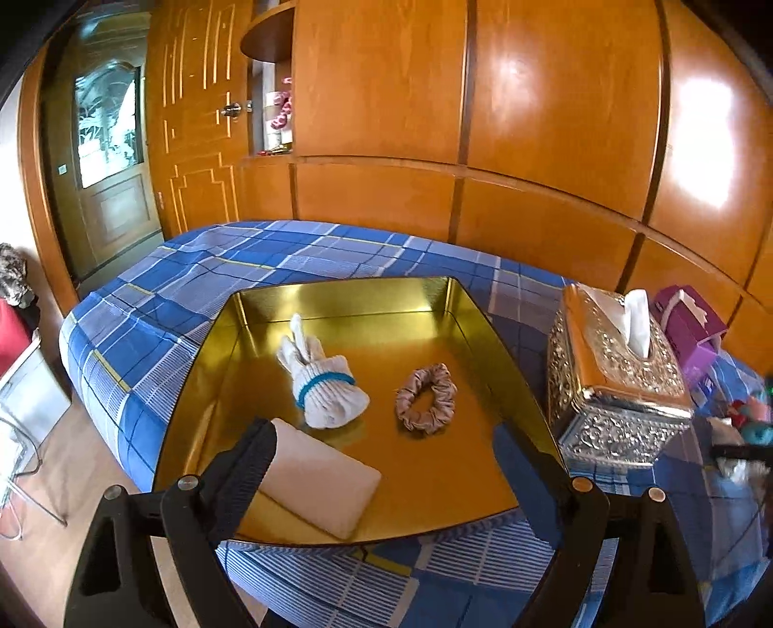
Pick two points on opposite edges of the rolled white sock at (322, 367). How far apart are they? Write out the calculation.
True span ≈ 5.0 cm
Edges: (291, 386), (342, 356)
Span in the image = √((342 − 291)² + (386 − 356)²) = 59 px
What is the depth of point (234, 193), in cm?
113.7
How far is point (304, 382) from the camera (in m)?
0.225
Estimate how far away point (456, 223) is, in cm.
55.2
